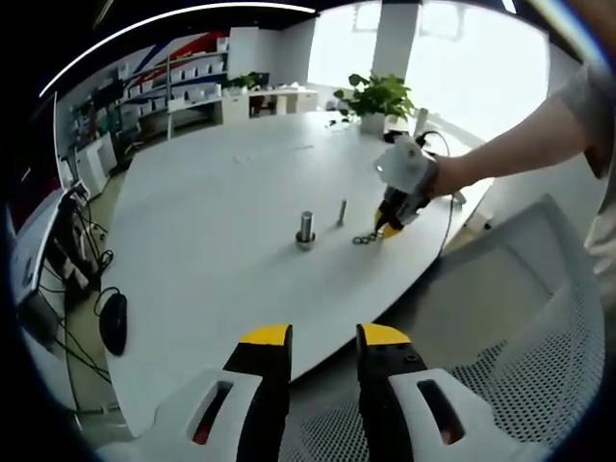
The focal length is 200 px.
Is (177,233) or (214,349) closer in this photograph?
(214,349)

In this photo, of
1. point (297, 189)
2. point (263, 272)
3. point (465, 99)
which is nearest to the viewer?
point (263, 272)

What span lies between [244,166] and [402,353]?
603mm

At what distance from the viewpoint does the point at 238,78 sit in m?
2.279

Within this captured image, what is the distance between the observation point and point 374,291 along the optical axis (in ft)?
1.002

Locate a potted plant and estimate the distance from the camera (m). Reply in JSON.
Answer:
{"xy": [374, 96], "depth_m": 0.791}

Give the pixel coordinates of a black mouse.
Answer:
(113, 322)

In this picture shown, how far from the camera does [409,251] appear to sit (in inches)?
14.76

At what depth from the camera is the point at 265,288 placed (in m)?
0.291

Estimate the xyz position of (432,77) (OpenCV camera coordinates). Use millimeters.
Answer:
(1370, -1961, 1670)

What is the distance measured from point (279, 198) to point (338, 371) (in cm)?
36.6

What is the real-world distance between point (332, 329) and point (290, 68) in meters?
5.048

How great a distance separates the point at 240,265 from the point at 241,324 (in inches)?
4.09

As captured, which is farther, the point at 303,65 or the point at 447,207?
the point at 303,65

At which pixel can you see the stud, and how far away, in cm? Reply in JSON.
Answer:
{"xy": [306, 226], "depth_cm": 32.5}

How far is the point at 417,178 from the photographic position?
0.256 m

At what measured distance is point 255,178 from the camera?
0.509 meters

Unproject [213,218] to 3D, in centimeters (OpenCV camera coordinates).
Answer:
(-22.9, -3.7, 38.5)

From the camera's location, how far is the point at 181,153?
63.6 centimetres

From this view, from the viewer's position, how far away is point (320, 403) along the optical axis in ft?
0.603
